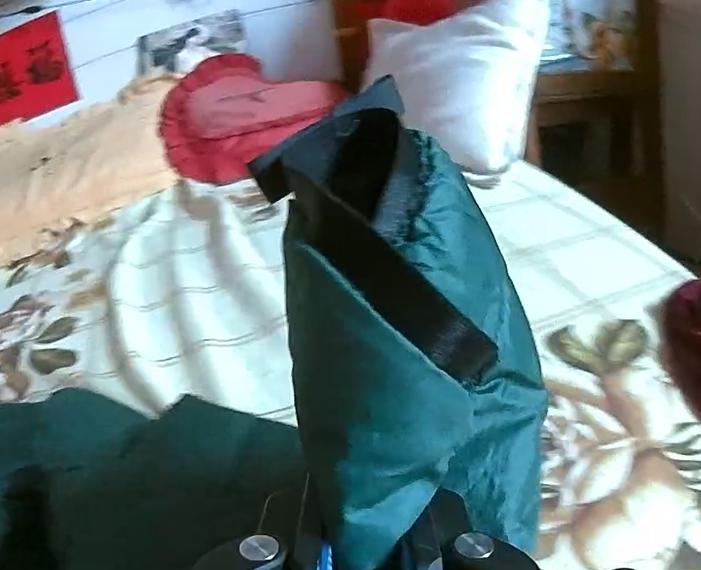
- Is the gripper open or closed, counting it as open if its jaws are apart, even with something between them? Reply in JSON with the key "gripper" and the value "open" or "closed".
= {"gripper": "open"}
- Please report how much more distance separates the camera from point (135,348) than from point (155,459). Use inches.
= 6.4
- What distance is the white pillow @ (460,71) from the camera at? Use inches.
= 26.6
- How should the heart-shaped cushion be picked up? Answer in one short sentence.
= Grip its soft padded body gently rather than pulling on the ruffled edge.
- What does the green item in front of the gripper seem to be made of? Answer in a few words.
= Thin, smooth woven fabric
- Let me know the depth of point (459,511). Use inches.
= 3.4
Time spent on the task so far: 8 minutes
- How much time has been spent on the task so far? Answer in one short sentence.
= So far, 8 minutes have been spent on the task.
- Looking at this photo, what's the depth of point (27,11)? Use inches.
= 34.5
